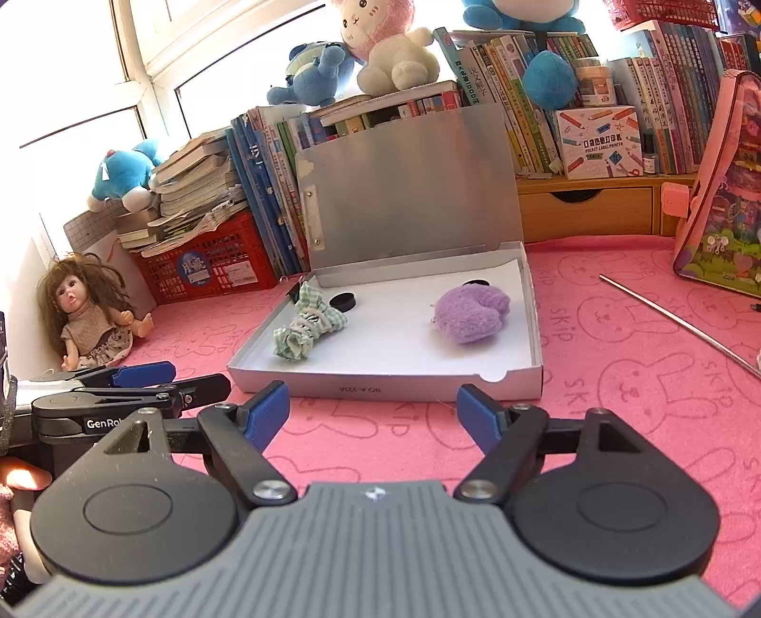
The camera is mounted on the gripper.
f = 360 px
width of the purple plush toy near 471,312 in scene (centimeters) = 7
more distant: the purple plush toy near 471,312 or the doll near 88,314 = doll
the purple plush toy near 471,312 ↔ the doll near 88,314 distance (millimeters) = 640
